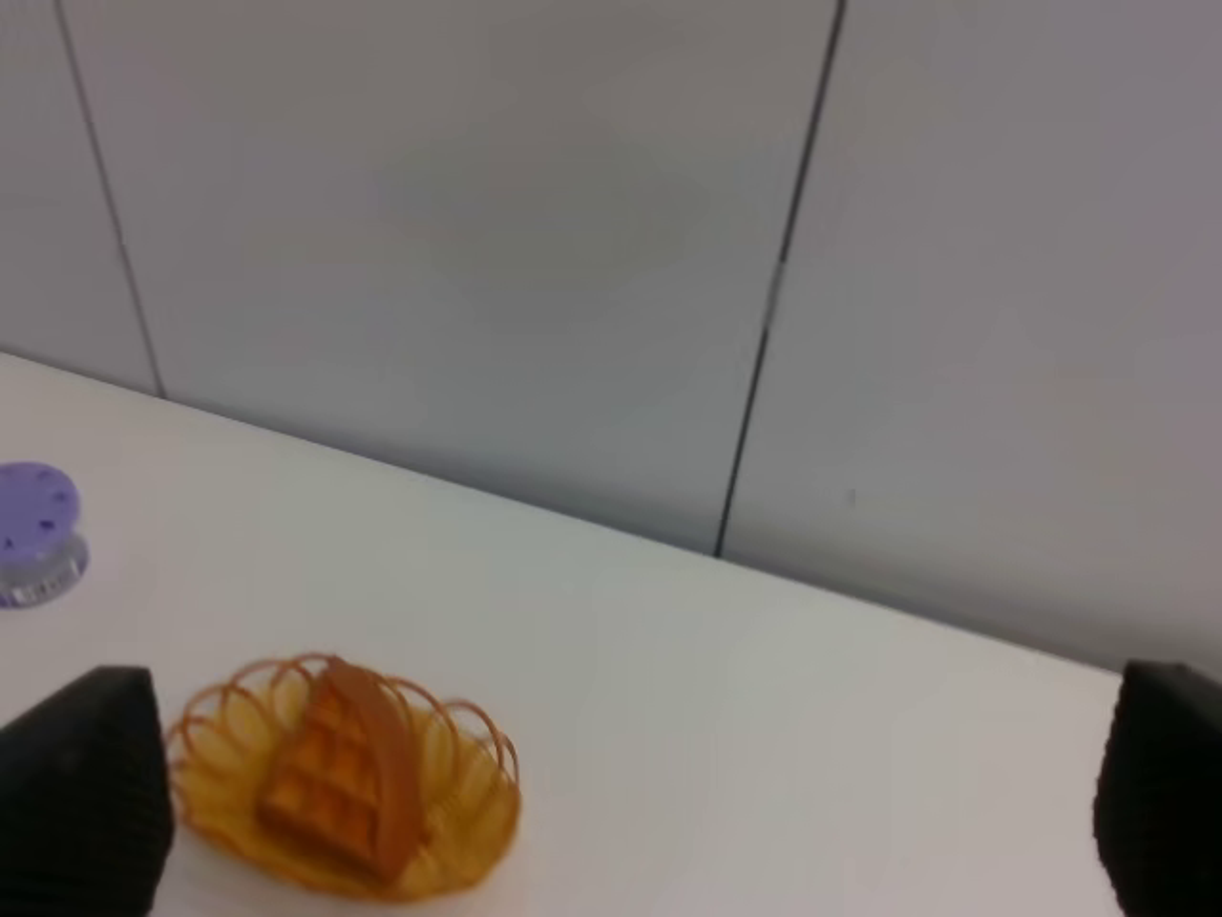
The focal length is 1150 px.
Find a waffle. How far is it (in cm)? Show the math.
Location: (340, 770)
Opposite edges: (289, 736), (418, 797)
Size in the image = √((418 − 289)² + (797 − 736)²) = 143 px
Physical size ≈ 7.1 cm
Depth = focal length × physical size ÷ size in the image = 1150 × 7.1 ÷ 143 = 57.1 cm
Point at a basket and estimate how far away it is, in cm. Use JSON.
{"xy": [472, 805], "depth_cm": 58.4}
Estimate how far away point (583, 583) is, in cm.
72.4
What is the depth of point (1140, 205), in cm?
51.6
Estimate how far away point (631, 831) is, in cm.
61.1
